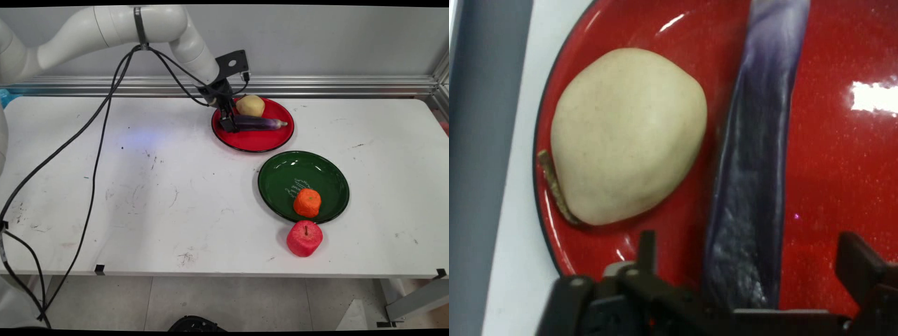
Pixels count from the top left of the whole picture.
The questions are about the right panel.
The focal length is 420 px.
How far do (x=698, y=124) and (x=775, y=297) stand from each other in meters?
0.09

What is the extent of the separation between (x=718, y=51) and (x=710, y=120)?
4.1 centimetres

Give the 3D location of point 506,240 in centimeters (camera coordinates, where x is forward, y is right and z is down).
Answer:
(26.5, -10.3, 4.6)

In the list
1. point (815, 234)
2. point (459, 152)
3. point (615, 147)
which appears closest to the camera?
point (615, 147)

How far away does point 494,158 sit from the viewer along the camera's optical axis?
0.912 ft

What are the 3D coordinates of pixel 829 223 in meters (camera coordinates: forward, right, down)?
(0.228, 0.083, 0.030)

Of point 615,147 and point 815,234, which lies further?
point 815,234

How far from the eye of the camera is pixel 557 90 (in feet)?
0.78

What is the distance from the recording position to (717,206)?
0.21 meters

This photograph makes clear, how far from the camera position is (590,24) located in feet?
0.80

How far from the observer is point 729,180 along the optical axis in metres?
0.21

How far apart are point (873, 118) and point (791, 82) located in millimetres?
53

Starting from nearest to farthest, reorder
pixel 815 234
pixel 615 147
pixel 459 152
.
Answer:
pixel 615 147 → pixel 815 234 → pixel 459 152

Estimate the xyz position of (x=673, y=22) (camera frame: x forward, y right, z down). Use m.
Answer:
(0.257, 0.000, -0.088)

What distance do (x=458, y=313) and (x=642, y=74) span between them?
7.65 inches

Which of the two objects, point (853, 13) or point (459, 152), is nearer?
point (853, 13)

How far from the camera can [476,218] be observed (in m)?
0.28

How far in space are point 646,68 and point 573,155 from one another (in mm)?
55

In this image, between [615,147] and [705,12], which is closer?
[615,147]

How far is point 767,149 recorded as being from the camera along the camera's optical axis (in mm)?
208

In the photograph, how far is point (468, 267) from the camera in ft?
0.89

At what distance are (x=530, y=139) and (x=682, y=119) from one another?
0.385 ft

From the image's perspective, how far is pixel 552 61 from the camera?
276mm
